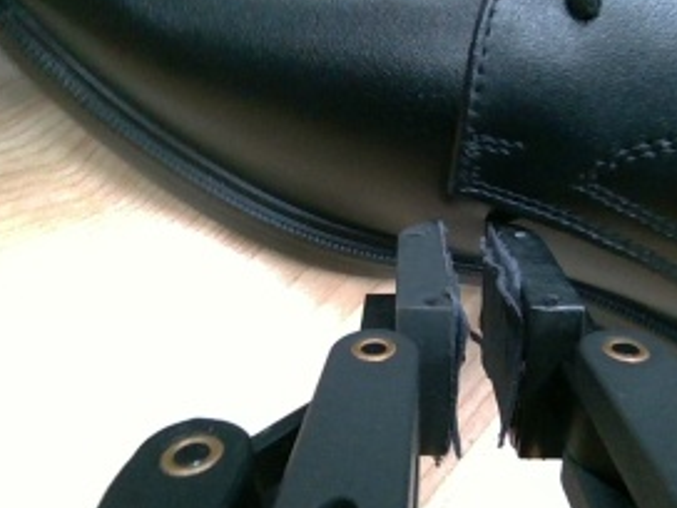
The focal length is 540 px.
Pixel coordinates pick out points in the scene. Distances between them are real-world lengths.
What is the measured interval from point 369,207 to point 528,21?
48mm

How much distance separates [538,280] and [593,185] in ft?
0.072

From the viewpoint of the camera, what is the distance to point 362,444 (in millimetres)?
58

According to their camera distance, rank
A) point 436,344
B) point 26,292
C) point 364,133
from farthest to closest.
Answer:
point 26,292 → point 364,133 → point 436,344

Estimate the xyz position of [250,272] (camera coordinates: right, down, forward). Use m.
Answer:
(-0.022, 0.005, 0.141)

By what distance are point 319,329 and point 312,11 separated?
0.246 feet

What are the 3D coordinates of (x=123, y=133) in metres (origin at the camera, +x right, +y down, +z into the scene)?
(-0.047, -0.027, 0.125)

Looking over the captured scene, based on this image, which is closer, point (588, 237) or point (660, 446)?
point (660, 446)

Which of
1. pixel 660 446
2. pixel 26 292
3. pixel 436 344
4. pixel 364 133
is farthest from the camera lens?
pixel 26 292

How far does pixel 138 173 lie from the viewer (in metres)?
0.145

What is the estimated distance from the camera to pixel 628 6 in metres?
0.080

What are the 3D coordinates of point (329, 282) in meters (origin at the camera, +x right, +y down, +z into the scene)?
(-0.002, 0.007, 0.140)

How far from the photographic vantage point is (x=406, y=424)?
0.060 meters

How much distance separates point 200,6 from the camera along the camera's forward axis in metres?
0.101

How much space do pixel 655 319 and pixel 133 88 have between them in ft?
0.398

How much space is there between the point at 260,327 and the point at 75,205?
0.175 ft

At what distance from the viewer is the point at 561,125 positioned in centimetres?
8.6

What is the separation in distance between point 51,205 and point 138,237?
21 mm

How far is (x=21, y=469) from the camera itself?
0.388ft

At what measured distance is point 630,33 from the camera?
0.264 ft

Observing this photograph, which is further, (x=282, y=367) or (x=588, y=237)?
(x=282, y=367)

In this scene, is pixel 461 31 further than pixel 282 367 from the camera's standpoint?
No

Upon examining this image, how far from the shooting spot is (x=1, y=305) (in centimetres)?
12.9
